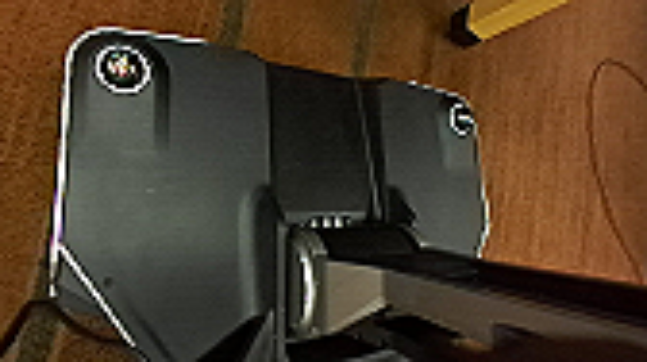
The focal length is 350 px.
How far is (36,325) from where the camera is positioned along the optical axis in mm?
576

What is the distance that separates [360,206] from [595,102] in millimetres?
1384

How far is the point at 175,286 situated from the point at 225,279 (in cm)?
5.4

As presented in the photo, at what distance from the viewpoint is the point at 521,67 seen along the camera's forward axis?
3.941ft

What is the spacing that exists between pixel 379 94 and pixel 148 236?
0.393 meters

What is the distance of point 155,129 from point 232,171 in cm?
9.9

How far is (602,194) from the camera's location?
54.76 inches

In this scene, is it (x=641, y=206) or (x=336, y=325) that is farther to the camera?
(x=641, y=206)

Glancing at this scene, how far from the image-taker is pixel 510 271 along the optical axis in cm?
25.8

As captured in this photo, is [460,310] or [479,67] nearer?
[460,310]

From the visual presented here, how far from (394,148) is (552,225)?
99.9 cm

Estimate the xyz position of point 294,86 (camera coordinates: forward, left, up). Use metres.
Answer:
(0.537, 0.044, 0.146)

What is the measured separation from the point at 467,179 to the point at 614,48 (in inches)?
55.45

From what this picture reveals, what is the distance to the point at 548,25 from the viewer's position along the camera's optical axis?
1.278 meters

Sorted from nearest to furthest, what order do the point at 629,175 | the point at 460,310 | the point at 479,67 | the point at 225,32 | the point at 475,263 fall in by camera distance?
the point at 460,310 < the point at 475,263 < the point at 225,32 < the point at 479,67 < the point at 629,175

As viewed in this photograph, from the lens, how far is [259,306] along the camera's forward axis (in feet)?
1.344

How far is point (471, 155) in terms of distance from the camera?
2.112 feet

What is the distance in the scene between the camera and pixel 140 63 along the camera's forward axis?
0.396 meters

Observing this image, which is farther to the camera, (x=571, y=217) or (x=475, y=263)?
(x=571, y=217)

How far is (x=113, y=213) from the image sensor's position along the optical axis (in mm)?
372

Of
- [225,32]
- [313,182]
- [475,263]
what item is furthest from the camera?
[225,32]

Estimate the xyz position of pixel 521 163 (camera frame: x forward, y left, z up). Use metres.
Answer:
(1.189, -0.677, 0.060)

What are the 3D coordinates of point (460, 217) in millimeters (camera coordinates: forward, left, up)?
(613, -241, -64)
